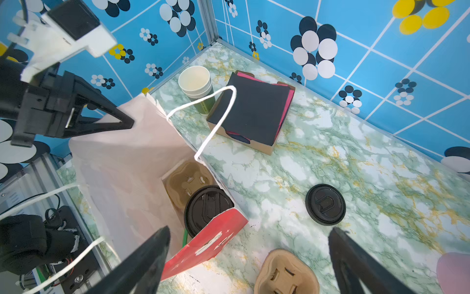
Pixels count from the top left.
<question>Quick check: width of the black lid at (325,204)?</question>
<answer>9.1 cm</answer>
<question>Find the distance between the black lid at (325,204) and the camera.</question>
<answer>38.7 cm</answer>
